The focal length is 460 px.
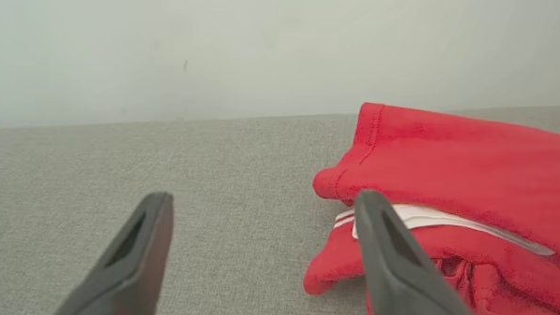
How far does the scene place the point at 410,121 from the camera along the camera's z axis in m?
0.314

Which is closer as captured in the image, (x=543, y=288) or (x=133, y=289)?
(x=133, y=289)

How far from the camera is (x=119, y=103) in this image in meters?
0.700

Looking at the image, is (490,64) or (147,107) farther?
(147,107)

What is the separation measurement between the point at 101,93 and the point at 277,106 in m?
0.268

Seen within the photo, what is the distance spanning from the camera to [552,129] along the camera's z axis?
0.414 metres

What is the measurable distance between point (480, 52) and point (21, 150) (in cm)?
54.0

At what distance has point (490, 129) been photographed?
0.286 metres

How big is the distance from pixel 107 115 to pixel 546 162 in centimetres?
62.2

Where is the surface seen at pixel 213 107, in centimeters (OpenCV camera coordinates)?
(-9.8, -7.4, 67.8)

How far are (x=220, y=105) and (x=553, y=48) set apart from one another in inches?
17.29

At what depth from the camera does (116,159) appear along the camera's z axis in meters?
0.433

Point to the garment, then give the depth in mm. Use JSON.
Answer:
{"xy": [550, 233], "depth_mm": 216}

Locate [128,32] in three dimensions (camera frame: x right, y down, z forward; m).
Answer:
(-0.208, -0.172, 0.630)

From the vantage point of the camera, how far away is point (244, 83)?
2.129ft

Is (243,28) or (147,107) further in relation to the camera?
(147,107)

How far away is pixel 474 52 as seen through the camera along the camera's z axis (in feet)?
1.885

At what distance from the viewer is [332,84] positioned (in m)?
0.628
